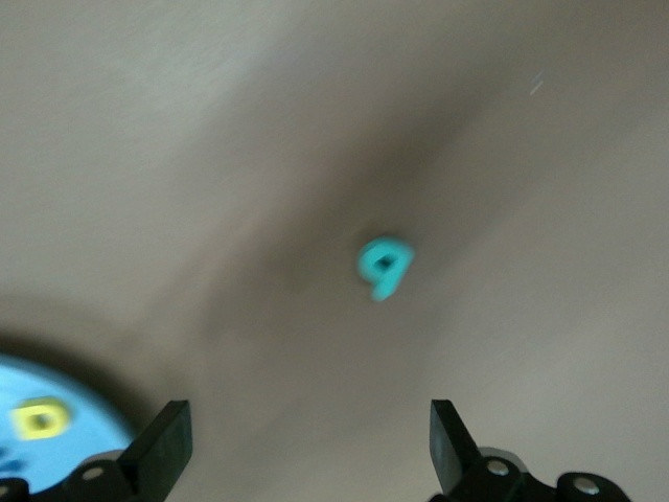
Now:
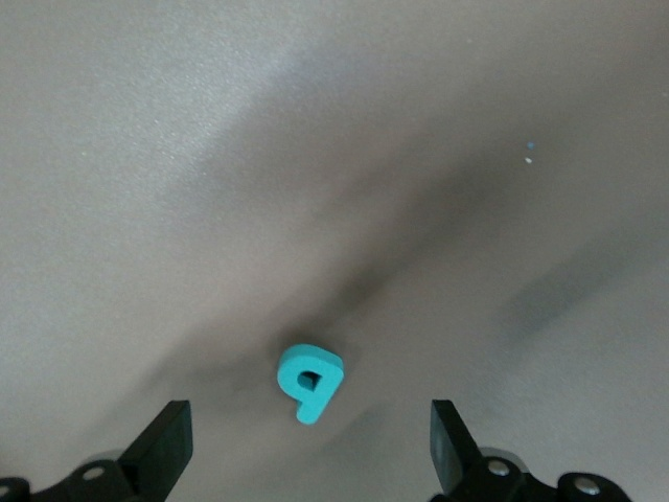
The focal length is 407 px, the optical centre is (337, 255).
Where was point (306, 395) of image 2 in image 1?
[380, 278]
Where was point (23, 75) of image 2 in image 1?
[173, 47]
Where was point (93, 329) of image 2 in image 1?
[222, 241]
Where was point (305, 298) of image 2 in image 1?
[379, 204]
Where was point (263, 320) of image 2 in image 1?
[348, 223]
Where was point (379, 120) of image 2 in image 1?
[431, 65]
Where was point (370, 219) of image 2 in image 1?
[425, 140]
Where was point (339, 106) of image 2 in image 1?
[402, 56]
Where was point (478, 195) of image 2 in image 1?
[500, 117]
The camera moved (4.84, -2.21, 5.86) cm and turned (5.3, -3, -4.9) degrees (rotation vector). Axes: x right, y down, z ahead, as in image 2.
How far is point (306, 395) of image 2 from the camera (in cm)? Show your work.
Same point in image 1: (380, 278)
Lens distortion: small
With the camera's turn undone = (380, 278) rotated by (-5.3, 3, 4.9) degrees = (398, 321)
Shift in x = 398 - 306 = 92 px
Pixels from centre = 398 - 337 = 61 px
Depth = (focal length * move right - pixels from centre * move ahead) / shift = (407 * 4.84 - 61 * 5.86) / 92 = (1969.88 - 357.46) / 92 = 1612.42 / 92 = 17.5 cm
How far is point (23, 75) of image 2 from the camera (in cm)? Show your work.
Same point in image 1: (173, 47)
Lens distortion: small
With the camera's turn undone = (173, 47) rotated by (-5.3, 3, 4.9) degrees = (219, 84)
Shift in x = 219 - 23 = 196 px
Pixels from centre = 219 - 337 = -118 px
Depth = (focal length * move right - pixels from centre * move ahead) / shift = (407 * 4.84 - (-118) * 5.86) / 196 = (1969.88 - (-691.48)) / 196 = 2661.36 / 196 = 13.6 cm
